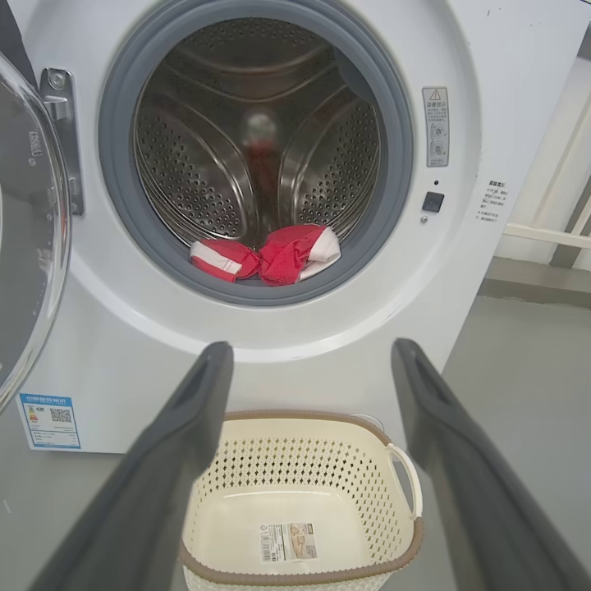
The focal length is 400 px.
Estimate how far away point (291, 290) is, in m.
0.52
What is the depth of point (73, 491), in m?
0.58
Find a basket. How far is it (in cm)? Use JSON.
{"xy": [304, 522], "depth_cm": 60.8}
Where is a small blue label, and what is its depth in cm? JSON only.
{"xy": [45, 409], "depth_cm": 56.2}
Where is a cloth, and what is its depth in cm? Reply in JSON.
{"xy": [221, 257], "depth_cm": 52.5}
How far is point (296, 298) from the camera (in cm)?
52.8
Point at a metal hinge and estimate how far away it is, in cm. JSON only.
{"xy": [57, 79], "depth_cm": 37.2}
